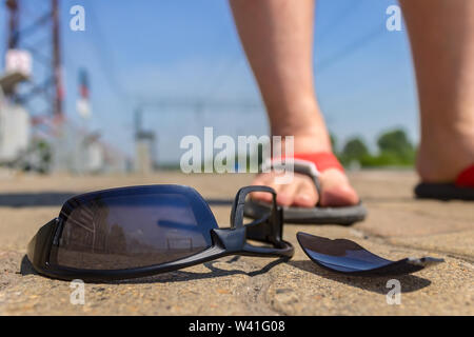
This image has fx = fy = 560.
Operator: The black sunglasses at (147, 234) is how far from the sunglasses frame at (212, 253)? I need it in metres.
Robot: About 0.035 metres.
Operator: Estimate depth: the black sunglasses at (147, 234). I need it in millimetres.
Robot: About 280 millimetres.
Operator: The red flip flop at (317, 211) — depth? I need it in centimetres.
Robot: About 43.8 centimetres.
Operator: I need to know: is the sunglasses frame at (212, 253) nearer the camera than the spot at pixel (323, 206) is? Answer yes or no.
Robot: Yes.
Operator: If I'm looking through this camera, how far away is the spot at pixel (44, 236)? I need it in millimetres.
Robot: About 282 millimetres.
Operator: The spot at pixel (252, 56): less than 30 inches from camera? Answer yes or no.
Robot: Yes.
